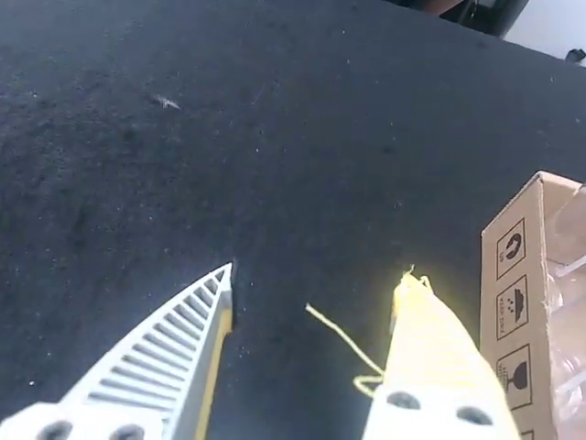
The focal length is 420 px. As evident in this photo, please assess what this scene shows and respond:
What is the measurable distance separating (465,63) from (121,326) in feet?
1.024

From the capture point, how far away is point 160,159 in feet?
0.769

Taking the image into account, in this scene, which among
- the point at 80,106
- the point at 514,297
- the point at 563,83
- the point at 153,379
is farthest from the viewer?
the point at 563,83

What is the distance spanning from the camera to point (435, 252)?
223 mm

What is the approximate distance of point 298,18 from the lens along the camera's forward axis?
0.338m

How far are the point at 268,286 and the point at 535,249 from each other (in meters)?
0.116

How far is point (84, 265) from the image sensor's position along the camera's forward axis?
192 mm

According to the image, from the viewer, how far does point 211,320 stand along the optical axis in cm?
10.4

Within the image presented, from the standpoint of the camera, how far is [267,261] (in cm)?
20.6

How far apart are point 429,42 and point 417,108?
89 millimetres

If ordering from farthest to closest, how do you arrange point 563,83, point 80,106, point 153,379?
point 563,83, point 80,106, point 153,379

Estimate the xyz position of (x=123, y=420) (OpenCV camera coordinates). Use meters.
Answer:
(-0.028, 0.036, 0.073)

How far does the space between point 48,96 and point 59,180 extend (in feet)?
0.220

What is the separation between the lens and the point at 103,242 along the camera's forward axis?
20.0 cm

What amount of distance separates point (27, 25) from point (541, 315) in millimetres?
346

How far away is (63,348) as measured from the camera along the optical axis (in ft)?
0.559

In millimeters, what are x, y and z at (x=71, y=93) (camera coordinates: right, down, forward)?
(-128, -74, 255)

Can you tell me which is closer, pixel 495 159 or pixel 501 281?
pixel 501 281

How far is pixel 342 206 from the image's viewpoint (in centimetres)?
23.3

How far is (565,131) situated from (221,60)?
9.88 inches

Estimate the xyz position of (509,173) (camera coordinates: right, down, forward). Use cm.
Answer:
(14.4, -2.6, 26.6)

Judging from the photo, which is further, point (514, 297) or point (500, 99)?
point (500, 99)

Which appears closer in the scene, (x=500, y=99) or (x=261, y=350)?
(x=261, y=350)
